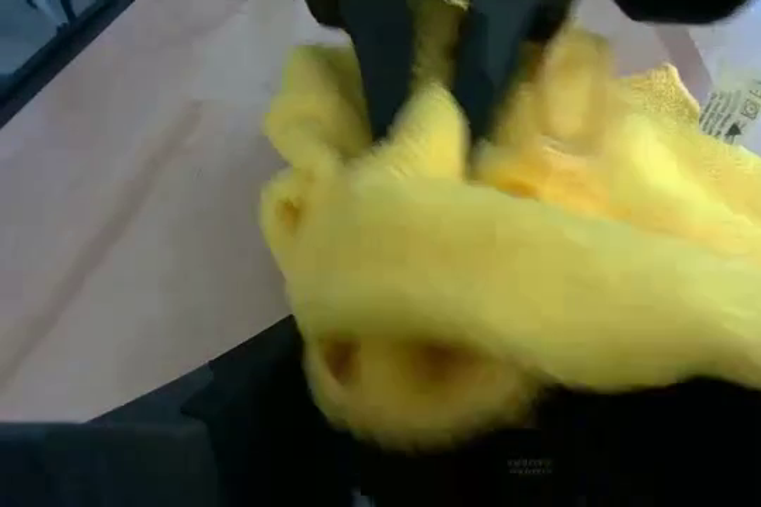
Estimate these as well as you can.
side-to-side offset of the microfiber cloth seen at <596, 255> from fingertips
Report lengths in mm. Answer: Right by 12 millimeters
